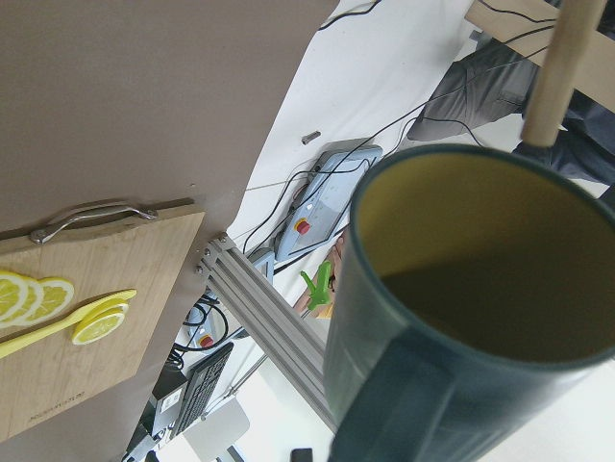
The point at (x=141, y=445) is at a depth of 46.9 inches.
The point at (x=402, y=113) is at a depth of 40.9 inches.
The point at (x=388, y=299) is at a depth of 4.5 inches.
